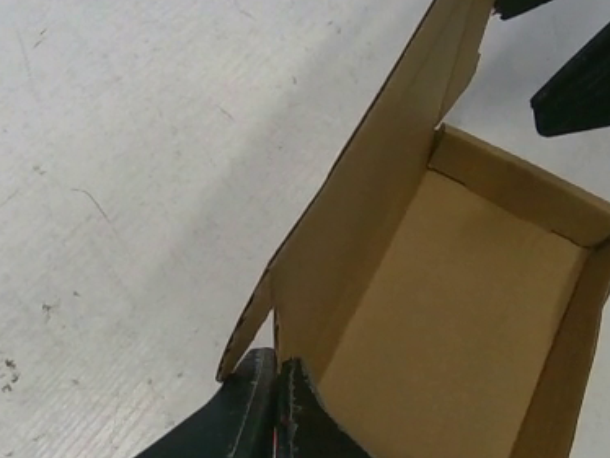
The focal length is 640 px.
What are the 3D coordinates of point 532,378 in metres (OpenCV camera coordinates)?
(0.089, 0.059, 0.246)

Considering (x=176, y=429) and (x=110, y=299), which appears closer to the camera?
(x=176, y=429)

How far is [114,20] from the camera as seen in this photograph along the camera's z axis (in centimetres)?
28.6

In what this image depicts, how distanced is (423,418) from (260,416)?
147mm

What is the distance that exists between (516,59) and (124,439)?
9.80 inches

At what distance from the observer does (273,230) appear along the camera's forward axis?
10.27 inches

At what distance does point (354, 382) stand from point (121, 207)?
113mm

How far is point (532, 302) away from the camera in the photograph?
0.261 meters

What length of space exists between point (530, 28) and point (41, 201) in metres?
0.245

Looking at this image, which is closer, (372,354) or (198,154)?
(372,354)

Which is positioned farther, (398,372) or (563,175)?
(563,175)

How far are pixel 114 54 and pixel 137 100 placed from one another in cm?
2.4

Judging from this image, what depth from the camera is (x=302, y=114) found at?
28.5 centimetres

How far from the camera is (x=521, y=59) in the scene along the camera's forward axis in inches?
12.64

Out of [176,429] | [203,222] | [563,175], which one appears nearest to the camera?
[176,429]

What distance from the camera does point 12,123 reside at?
0.846ft

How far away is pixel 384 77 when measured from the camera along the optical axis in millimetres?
301

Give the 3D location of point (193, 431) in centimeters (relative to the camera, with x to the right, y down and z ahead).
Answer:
(-1.7, 3.0, 9.4)

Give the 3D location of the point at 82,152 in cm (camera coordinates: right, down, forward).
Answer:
(-8.9, -3.0, 25.9)

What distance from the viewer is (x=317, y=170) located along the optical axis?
10.85 inches

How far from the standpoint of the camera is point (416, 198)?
27.3 cm

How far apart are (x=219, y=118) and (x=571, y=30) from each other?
18.9cm

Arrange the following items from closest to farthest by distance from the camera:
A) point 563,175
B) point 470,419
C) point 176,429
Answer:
1. point 176,429
2. point 470,419
3. point 563,175
